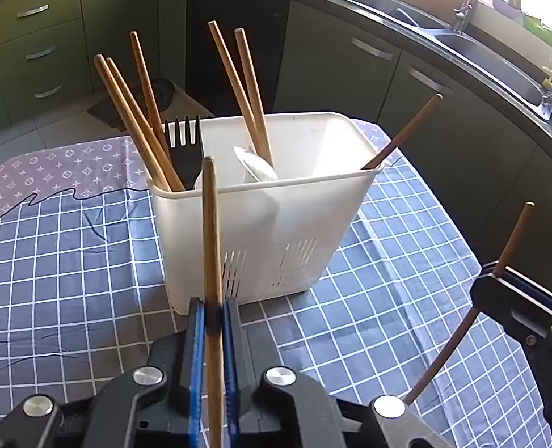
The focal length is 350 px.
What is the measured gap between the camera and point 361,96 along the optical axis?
3.091ft

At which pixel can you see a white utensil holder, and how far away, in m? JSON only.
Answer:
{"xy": [265, 237], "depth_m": 0.224}

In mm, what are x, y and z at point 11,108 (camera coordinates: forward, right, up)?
(1263, -1255, 580)

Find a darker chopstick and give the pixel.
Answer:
(512, 237)

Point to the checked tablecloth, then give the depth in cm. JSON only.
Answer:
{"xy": [55, 282], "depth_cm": 28.0}

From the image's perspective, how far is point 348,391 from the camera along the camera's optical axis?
0.274 meters

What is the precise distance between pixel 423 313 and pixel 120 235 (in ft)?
1.068

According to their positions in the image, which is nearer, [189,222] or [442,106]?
[189,222]

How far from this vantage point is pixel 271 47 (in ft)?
3.611

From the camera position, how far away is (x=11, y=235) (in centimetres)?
29.9

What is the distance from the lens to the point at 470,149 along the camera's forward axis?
0.757m

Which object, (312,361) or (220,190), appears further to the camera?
(312,361)

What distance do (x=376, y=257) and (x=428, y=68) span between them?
61.4cm

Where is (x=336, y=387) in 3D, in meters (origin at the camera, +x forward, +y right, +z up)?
(0.274, 0.057, -0.138)

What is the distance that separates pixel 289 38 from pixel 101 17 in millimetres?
982

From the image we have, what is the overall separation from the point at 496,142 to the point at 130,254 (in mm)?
796

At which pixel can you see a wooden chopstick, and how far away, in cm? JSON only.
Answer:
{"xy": [213, 282], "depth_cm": 11.5}

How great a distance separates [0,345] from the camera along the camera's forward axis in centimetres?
22.5

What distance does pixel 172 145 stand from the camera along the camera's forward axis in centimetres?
21.2

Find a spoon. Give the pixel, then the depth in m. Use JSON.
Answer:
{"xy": [255, 164], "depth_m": 0.192}

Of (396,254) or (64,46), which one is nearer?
(396,254)

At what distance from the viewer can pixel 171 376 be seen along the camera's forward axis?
7.9cm

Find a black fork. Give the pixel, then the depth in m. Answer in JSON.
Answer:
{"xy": [182, 144], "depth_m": 0.214}
